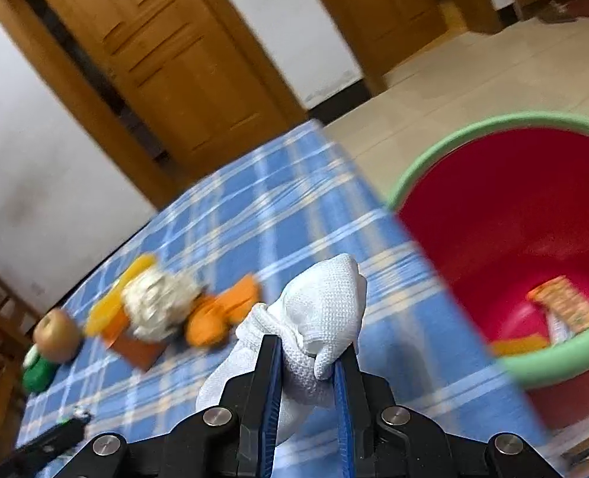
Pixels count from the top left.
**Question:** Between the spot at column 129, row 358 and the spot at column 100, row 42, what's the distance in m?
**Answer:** about 2.20 meters

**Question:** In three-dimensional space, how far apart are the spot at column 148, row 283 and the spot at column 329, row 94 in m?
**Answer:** about 1.77 meters

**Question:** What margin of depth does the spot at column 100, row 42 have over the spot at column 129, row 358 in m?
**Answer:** about 1.46 meters

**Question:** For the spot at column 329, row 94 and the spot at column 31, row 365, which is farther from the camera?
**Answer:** the spot at column 329, row 94

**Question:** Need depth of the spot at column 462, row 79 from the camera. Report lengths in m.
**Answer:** about 1.50 meters

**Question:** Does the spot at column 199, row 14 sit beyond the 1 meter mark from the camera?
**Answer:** yes

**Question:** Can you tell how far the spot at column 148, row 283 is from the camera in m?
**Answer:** about 0.25 meters

